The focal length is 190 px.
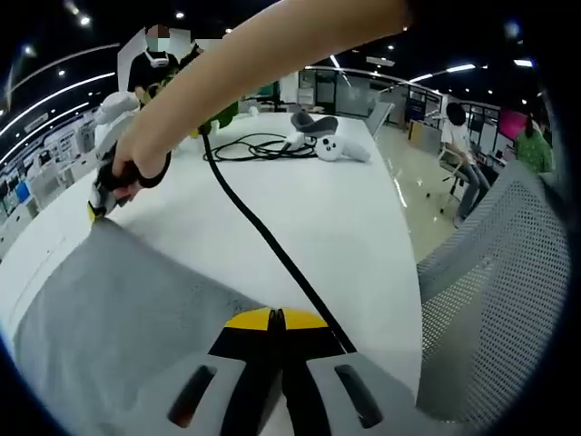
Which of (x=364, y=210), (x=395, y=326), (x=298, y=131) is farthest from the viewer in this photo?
(x=298, y=131)

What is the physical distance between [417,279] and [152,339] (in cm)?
26.5

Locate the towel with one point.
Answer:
(117, 309)

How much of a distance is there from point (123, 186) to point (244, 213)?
168mm

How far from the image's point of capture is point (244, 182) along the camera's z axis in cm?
33.9

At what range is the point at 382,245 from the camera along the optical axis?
0.690 feet

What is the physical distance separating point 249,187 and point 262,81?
0.21 metres

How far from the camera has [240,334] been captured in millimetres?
75

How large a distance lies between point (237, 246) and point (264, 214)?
66 millimetres

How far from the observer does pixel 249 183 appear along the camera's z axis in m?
0.34

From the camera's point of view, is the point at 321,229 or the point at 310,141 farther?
the point at 310,141

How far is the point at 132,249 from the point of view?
0.20 m

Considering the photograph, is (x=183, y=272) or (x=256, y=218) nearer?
(x=183, y=272)

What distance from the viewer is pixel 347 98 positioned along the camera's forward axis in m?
5.04

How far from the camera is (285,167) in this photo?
15.56 inches

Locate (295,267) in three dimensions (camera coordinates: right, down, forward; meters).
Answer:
(0.010, 0.046, 0.186)

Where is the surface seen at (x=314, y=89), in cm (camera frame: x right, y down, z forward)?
(92.4, -416.2, 503.3)

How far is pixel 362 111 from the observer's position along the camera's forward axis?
513.2cm
